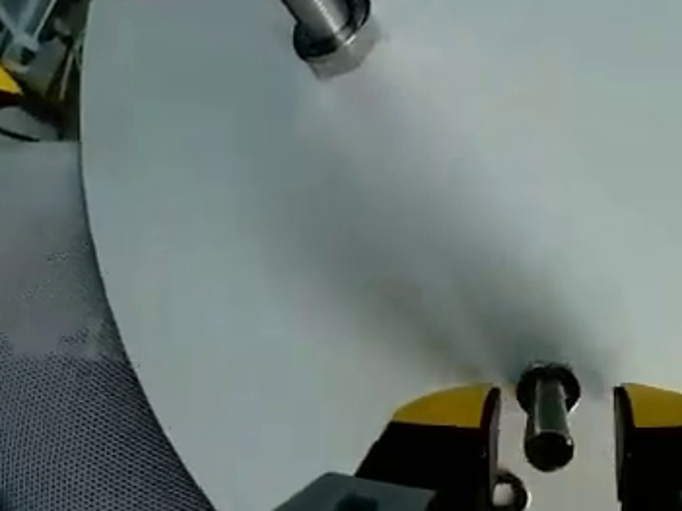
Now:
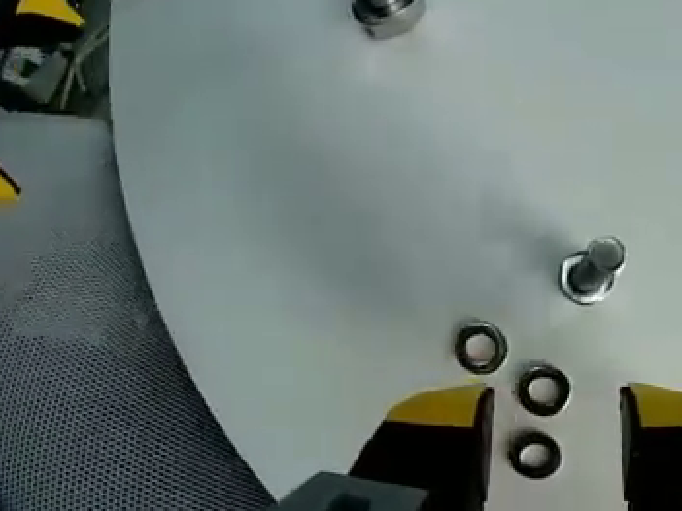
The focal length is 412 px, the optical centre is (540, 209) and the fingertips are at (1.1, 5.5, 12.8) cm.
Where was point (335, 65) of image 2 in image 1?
[282, 104]
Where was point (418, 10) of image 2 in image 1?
[370, 39]
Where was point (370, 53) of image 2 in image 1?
[320, 90]
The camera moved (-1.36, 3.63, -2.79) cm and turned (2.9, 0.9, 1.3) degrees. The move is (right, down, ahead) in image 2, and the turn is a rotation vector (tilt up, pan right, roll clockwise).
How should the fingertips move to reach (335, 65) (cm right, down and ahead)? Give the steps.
Same point in image 1: (282, 104)
Lens distortion: too large to triangulate
Estimated depth ~ 17.9 cm
Right of the camera ~ -10.3 cm
Down from the camera ~ -7.2 cm
From the fingertips = (right, down, depth) - fingertips = (-10.3, -7.2, 17.9) - (1.1, 5.5, 12.8) = (-11.4, -12.7, 5.1) cm
Between the fingers? no
